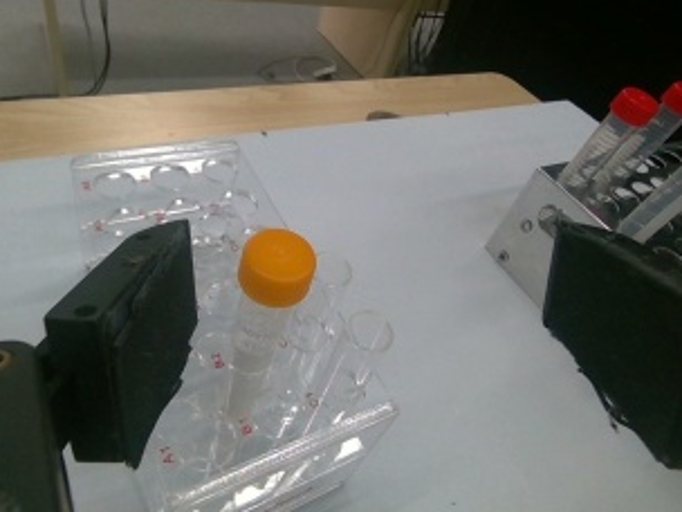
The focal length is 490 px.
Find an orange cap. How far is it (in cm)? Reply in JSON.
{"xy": [279, 261], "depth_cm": 13.3}
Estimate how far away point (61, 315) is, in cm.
6.4
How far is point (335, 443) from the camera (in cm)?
15.5
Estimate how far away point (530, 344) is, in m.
0.297
